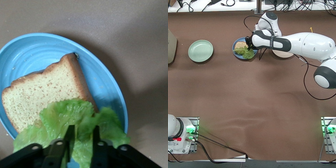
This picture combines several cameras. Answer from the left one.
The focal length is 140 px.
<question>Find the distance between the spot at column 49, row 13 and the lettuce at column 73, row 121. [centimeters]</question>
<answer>12.9 cm</answer>
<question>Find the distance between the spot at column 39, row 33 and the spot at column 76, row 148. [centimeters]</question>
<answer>12.9 cm</answer>
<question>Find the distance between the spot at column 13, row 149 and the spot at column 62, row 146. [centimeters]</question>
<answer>23.8 cm</answer>
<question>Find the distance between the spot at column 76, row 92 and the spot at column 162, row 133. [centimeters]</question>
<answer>11.7 cm</answer>
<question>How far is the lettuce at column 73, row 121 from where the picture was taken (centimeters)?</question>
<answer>15.2 cm</answer>
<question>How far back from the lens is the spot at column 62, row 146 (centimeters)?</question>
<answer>11.5 cm</answer>
